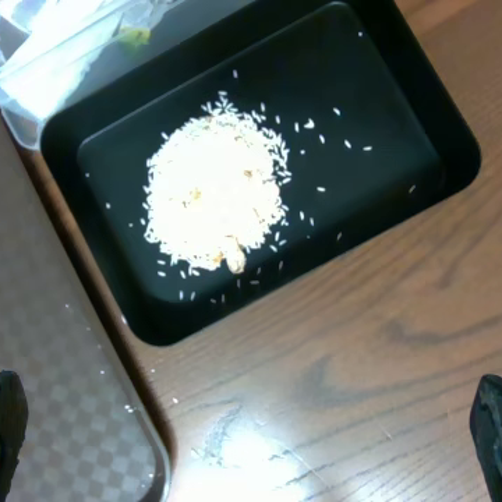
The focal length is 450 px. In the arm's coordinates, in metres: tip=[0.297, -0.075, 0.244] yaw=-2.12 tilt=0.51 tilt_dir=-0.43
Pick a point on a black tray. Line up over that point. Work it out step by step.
Black tray: pixel (322, 55)
Going straight down, the gripper lands at: (266, 320)
Offset right in the picture ~ 0.044 m
Offset up in the picture ~ 0.205 m
Picture right, in the arm's axes = (cos(yaw), sin(yaw)) = (cos(-2.12), sin(-2.12)) = (-0.522, -0.853)
Picture up, in the arm's axes = (-sin(yaw), cos(yaw)) = (0.853, -0.522)
Move = offset right * picture right + offset up * picture up = 0.044 * (-0.522, -0.853) + 0.205 * (0.853, -0.522) = (0.152, -0.145) m
New position = tip + move = (0.297, -0.075) + (0.152, -0.145) = (0.449, -0.220) m
Distance to move = sqrt(0.152**2 + (-0.145)**2) = 0.210 m
Lined up before the move (within 0.02 m)? 0.210 >= 0.02, so no
